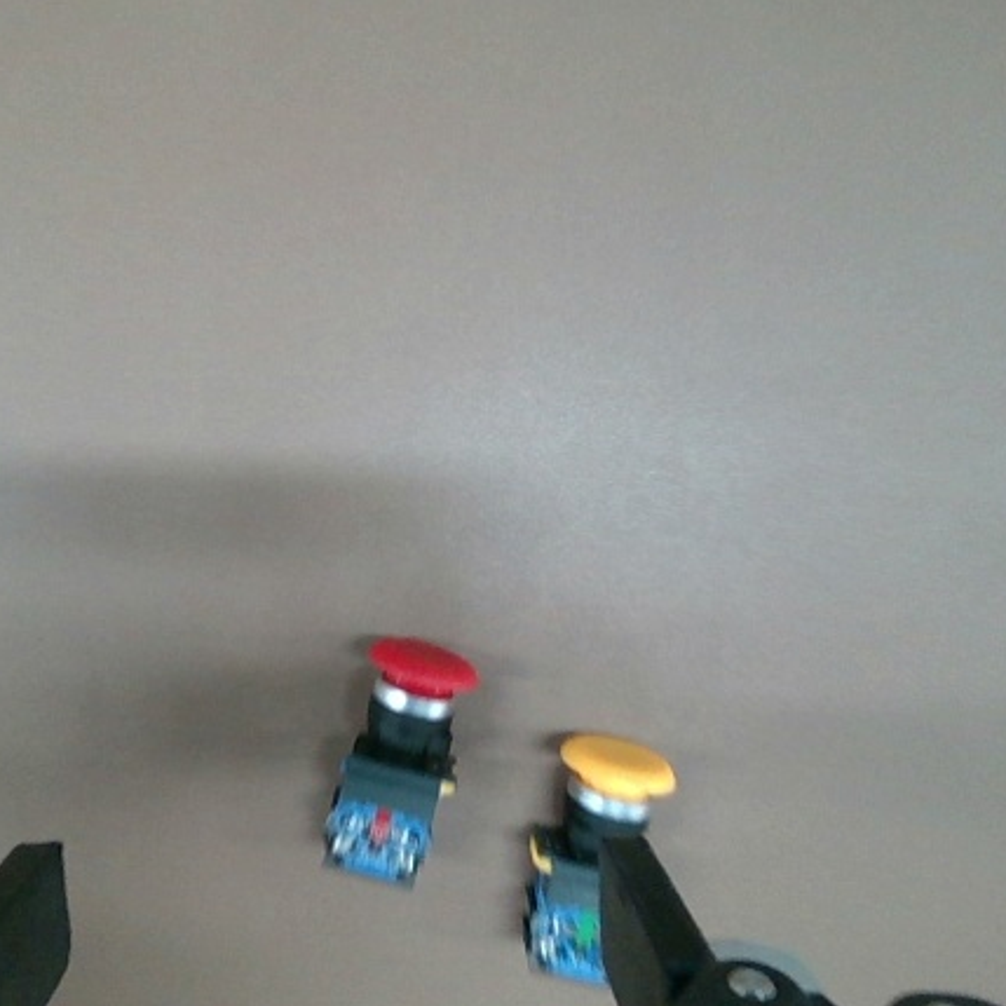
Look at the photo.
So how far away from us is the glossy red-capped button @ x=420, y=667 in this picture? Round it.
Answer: 30 centimetres.
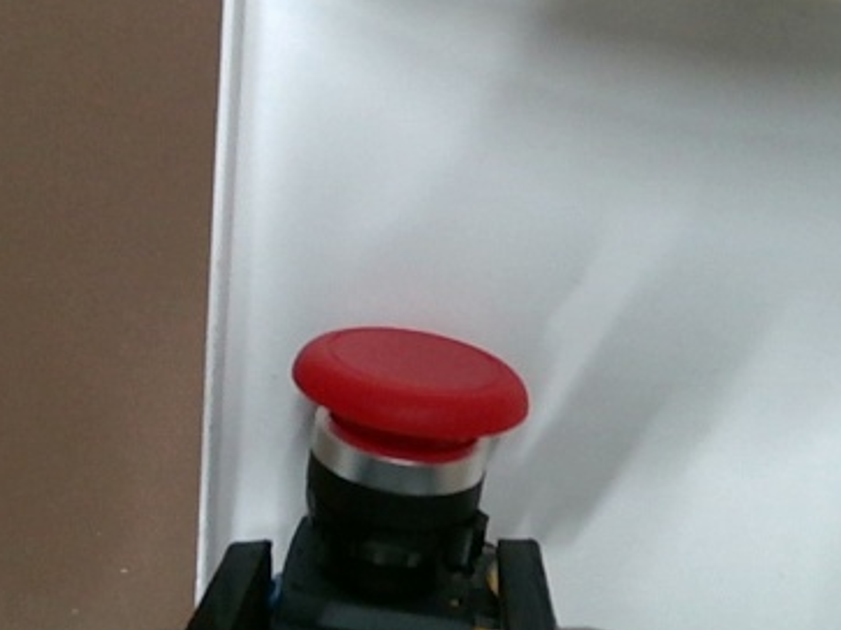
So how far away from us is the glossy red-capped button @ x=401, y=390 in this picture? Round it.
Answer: 14 centimetres.
